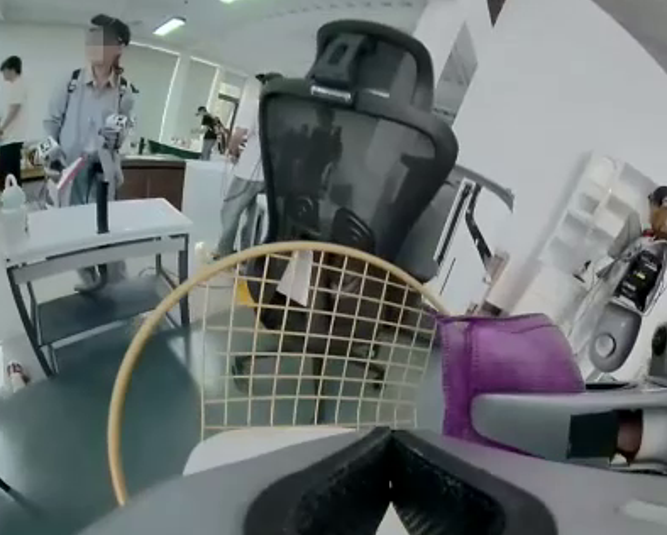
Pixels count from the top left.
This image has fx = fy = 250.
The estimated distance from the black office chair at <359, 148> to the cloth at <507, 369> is 52.2 centimetres.
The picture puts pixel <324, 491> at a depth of 5.5 centimetres.
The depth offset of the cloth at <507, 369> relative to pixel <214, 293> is -183.9 centimetres.
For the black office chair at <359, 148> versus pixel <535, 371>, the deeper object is the black office chair at <359, 148>.
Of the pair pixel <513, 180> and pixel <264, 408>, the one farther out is pixel <513, 180>.
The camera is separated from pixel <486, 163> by 216.4 centimetres.
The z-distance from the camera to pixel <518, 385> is 10.3 centimetres.
